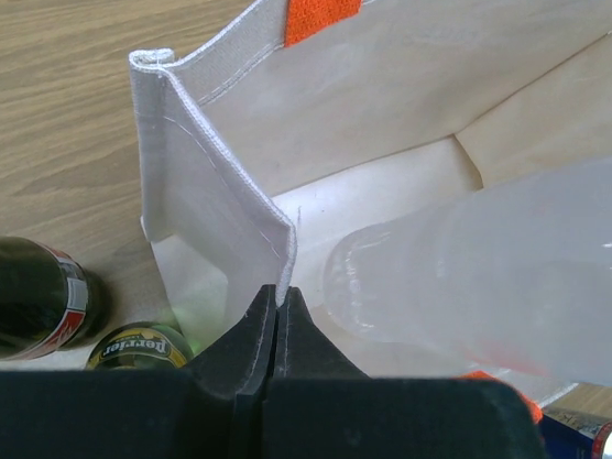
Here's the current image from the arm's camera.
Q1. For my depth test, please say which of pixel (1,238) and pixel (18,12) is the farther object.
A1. pixel (18,12)

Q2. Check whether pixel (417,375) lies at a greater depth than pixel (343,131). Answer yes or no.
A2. yes

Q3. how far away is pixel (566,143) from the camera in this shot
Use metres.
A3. about 0.329 m

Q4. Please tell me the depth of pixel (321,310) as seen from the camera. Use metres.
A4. about 0.381 m

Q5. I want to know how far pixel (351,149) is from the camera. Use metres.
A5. about 0.372 m

